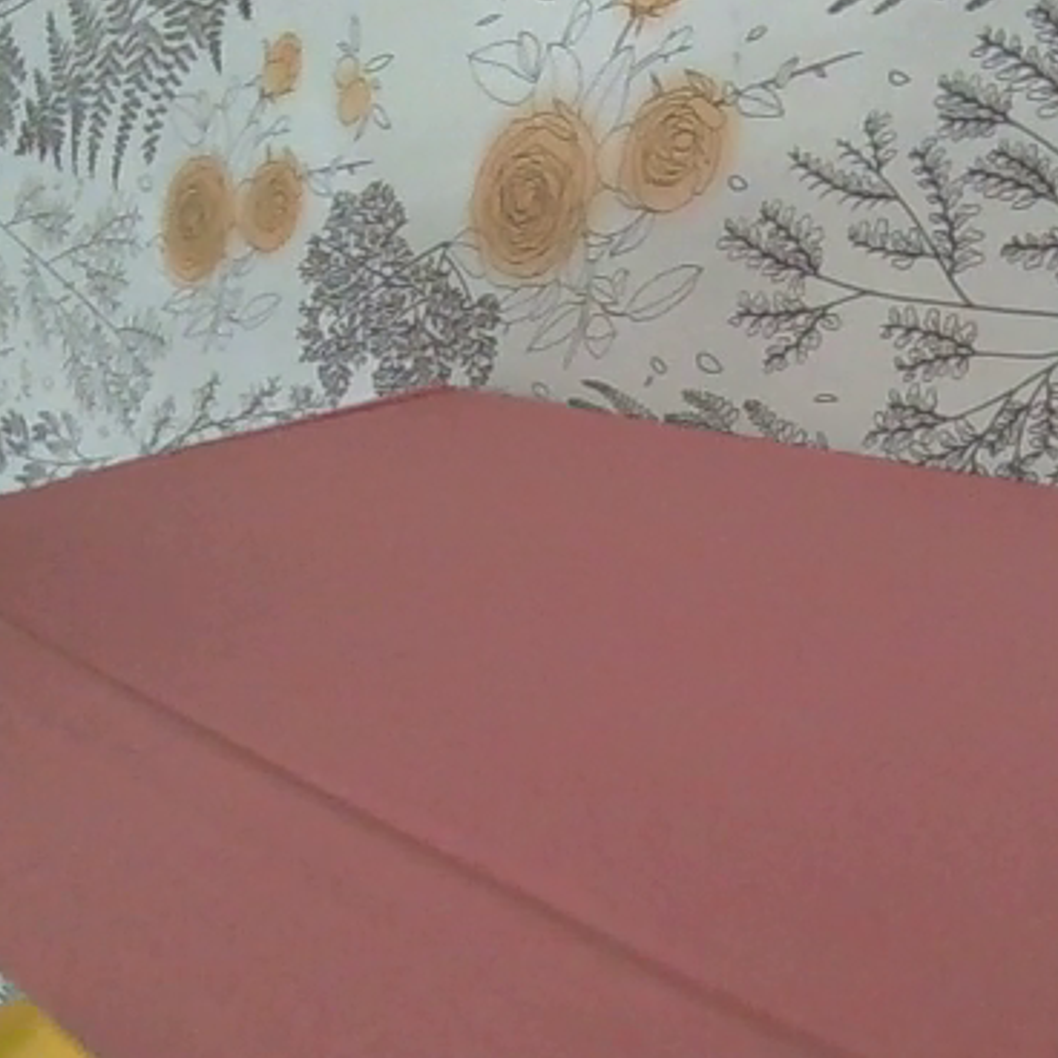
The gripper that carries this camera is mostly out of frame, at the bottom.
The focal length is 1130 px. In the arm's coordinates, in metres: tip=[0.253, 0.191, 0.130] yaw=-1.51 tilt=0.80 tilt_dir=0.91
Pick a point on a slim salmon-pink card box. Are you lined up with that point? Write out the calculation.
Slim salmon-pink card box: pixel (636, 861)
Spot straight below the gripper: (680, 1042)
Offset right in the image ≈ 0.000 m
Offset up in the image ≈ 0.015 m
Image right, in the arm's axes = (cos(yaw), sin(yaw)) = (cos(-1.51), sin(-1.51)) = (0.061, -0.998)
Image up, in the arm's axes = (-sin(yaw), cos(yaw)) = (0.998, 0.061)
Move = offset right × image right + offset up × image up = 0.000 × (0.061, -0.998) + 0.015 × (0.998, 0.061) = (0.015, 0.001) m
Goal = tip + move = (0.253, 0.191) + (0.015, 0.001) = (0.268, 0.192) m
Length of the move = √(0.015² + 0.001²) = 0.015 m
Lined up (within 0.02 m)? 0.015 < 0.02, so yes
